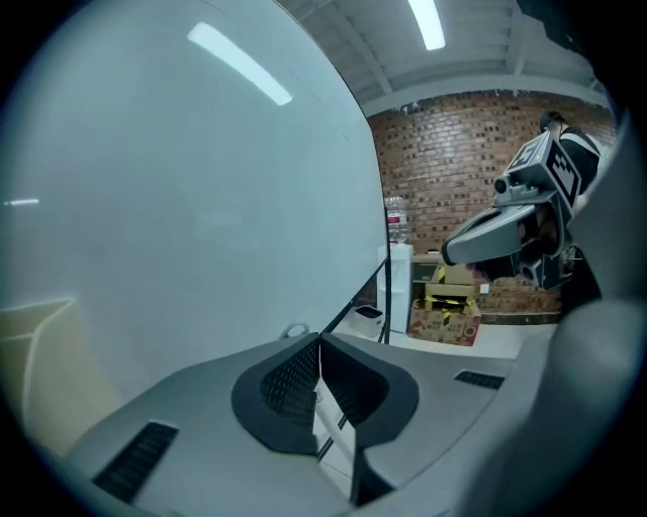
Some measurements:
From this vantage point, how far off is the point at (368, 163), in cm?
62.3 cm
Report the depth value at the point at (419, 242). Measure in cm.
142.4 cm
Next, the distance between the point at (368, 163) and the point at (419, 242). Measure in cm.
118.7 cm
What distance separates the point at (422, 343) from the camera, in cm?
106.7 cm
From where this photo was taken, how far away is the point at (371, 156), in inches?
28.1 in
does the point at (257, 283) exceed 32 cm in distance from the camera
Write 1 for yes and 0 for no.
0
